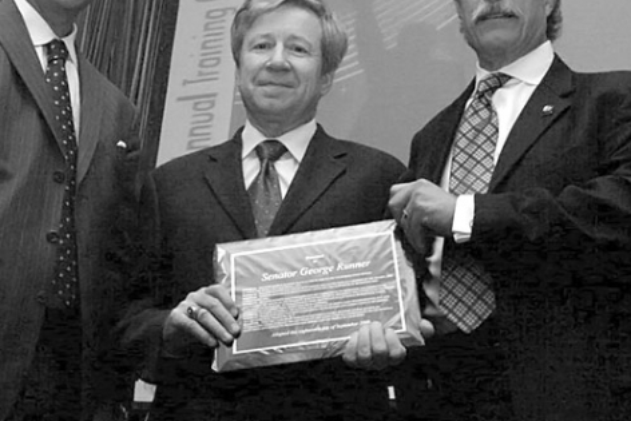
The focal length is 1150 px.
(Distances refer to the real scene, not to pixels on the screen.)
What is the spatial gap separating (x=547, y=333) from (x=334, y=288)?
10.4 inches

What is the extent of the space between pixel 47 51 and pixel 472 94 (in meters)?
0.65

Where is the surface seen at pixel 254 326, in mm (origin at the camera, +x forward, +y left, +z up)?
(1437, 76, -146)

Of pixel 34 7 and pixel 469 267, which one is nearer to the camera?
pixel 469 267

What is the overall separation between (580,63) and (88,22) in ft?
5.24

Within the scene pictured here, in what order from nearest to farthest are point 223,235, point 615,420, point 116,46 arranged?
point 615,420, point 223,235, point 116,46

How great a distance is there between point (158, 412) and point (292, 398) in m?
0.18

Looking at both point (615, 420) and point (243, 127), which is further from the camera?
point (243, 127)

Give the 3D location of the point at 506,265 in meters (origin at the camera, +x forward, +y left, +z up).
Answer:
(1.41, -0.23, -0.07)

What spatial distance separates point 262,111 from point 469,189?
33 cm

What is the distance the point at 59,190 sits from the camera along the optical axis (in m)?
1.59

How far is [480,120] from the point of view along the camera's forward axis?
1603 mm

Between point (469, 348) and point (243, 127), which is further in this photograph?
point (243, 127)

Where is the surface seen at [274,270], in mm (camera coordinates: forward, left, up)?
(1451, 52, -76)

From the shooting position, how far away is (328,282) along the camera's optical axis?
144 cm

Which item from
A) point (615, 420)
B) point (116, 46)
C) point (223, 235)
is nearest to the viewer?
point (615, 420)

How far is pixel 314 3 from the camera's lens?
1739 millimetres

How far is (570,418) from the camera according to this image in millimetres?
1323

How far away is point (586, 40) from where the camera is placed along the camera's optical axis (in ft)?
9.05

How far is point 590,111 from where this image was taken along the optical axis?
4.98 feet

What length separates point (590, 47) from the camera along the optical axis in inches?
108

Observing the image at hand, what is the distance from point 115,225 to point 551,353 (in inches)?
26.2

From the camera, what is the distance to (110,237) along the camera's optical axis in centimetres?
165
